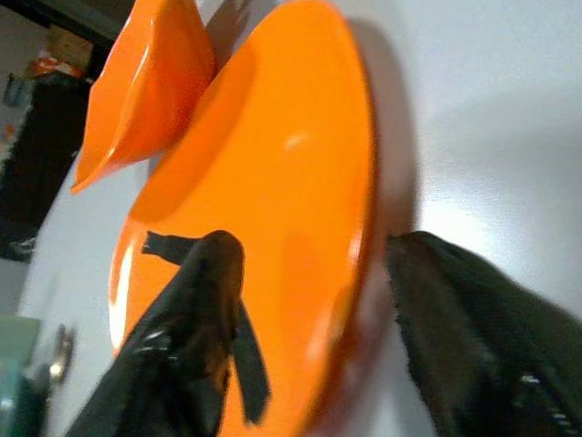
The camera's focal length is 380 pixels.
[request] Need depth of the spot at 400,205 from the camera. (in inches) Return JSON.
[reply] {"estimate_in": 4.7}
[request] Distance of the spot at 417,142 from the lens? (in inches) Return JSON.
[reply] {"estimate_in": 4.8}
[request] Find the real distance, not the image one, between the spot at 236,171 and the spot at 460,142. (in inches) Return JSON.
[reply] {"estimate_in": 5.0}
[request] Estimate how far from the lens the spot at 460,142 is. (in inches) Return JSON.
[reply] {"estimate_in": 4.4}
